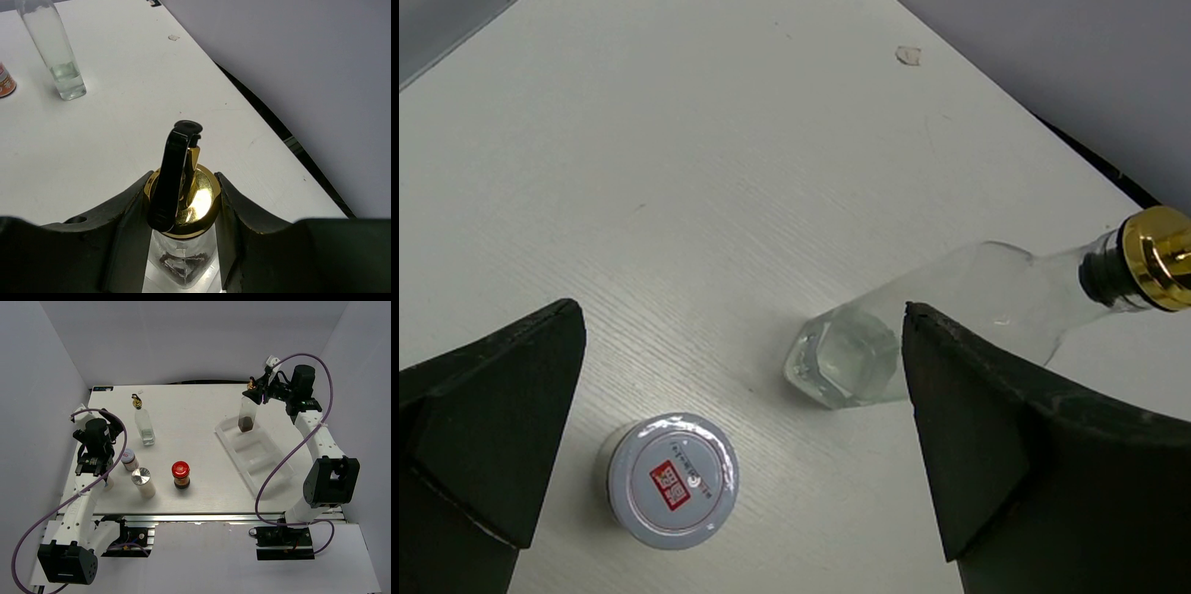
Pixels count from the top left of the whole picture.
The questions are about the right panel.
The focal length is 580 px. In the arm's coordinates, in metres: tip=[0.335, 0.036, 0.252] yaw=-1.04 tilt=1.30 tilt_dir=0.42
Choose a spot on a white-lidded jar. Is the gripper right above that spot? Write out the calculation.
White-lidded jar: at (673, 480)
Spot straight below the gripper: (605, 410)
Gap right in the picture ≈ 0.021 m
Gap up in the picture ≈ -0.040 m
Picture right, in the arm's axes = (cos(yaw), sin(yaw)) = (cos(-1.04), sin(-1.04)) = (0.506, -0.862)
Picture up, in the arm's axes = (-sin(yaw), cos(yaw)) = (0.862, 0.506)
Move = gap right × picture right + gap up × picture up = 0.021 × (0.506, -0.862) + (-0.040) × (0.862, 0.506) = (-0.024, -0.038) m
Target = tip + move = (0.335, 0.036) + (-0.024, -0.038) = (0.311, -0.002) m
Distance to move = √((-0.024)² + (-0.038)²) = 0.045 m
Lined up (within 0.02 m)? 0.045 ≥ 0.02, so no
